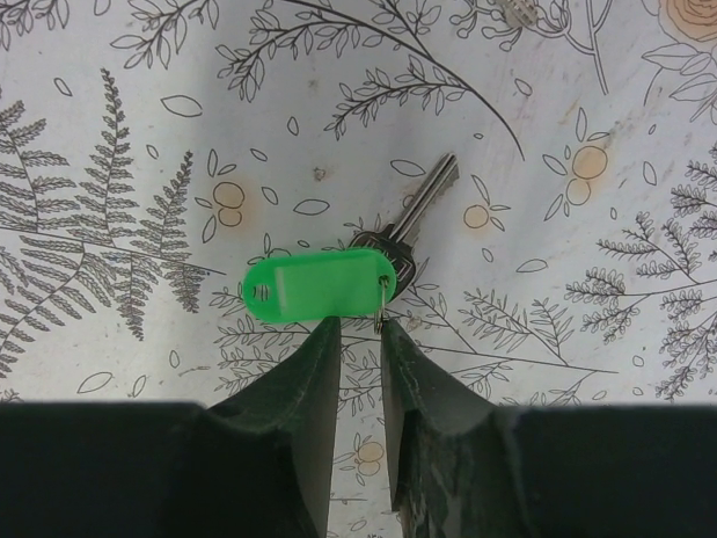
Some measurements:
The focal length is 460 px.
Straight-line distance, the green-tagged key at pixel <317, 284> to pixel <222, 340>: 38 millimeters.
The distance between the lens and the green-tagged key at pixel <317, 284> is 140 millimeters.
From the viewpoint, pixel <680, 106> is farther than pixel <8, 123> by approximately 30 millimeters.
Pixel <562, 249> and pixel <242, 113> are 115 millimeters apart.
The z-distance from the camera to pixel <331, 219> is 141 millimeters.
